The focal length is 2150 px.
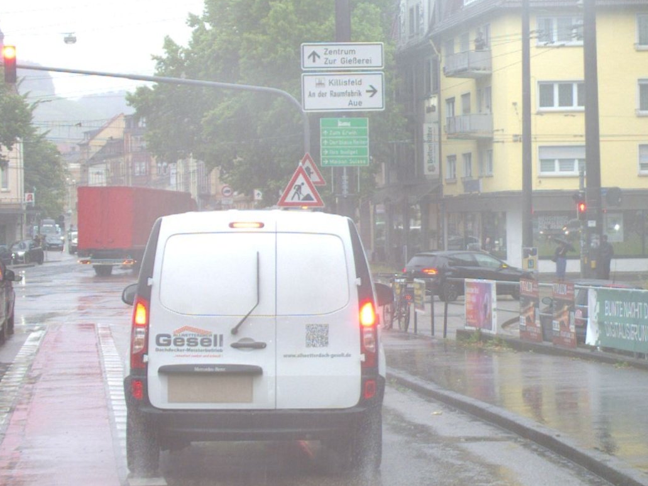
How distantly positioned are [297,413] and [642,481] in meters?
2.24

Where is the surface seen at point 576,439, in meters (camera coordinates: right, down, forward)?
(1.89, 1.47, 16.09)

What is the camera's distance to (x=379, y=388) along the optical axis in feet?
45.0

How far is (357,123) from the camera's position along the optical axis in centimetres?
4560

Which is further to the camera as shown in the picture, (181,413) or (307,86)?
(307,86)

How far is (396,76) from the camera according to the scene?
45.7 metres

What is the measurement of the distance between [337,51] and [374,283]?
105ft

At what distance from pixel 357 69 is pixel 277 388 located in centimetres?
3220

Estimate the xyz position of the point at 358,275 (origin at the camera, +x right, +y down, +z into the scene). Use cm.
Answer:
(22, 21, 1391)

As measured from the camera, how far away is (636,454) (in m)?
14.8

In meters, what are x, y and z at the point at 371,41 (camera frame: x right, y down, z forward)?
(0.99, -4.23, 45.66)

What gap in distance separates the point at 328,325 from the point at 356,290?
29 centimetres

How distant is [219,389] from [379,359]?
105 cm

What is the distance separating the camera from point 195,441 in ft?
45.4

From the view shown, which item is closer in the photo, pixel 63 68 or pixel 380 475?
pixel 380 475

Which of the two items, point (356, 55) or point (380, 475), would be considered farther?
point (356, 55)

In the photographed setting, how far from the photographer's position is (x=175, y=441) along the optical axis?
1385cm

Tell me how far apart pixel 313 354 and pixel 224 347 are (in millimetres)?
571

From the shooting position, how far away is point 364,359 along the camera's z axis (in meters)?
13.9

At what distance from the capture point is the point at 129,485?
1357 centimetres

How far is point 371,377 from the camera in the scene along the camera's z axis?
45.6 ft
